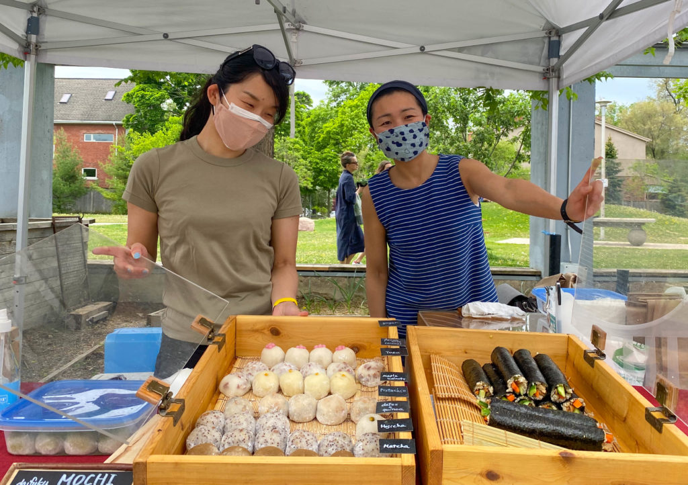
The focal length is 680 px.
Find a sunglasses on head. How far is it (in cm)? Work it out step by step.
Location: (267, 62)
Opposite edges: (234, 52), (295, 74)
Size in pixels = sqrt((295 - 234)**2 + (74 - 52)**2) = 65 px
Physical size ~ 14.1 cm
Depth = focal length * physical size / size in pixels = 680 * 14.1 / 65 = 147.5 cm
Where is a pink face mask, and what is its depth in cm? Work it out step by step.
Location: (238, 125)
Opposite edges: (213, 113), (262, 138)
Size in pixels = sqrt((262 - 213)**2 + (138 - 113)**2) = 55 px
Physical size ~ 12.1 cm
Depth = focal length * physical size / size in pixels = 680 * 12.1 / 55 = 149.6 cm
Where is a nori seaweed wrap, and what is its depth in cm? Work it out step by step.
Location: (546, 425)
Opposite edges: (490, 411), (604, 440)
Size in pixels = sqrt((604 - 490)**2 + (440 - 411)**2) = 118 px
Physical size ~ 19.7 cm
Depth = focal length * physical size / size in pixels = 680 * 19.7 / 118 = 113.5 cm
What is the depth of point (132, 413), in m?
1.080
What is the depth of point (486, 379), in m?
1.316
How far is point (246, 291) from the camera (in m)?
1.529
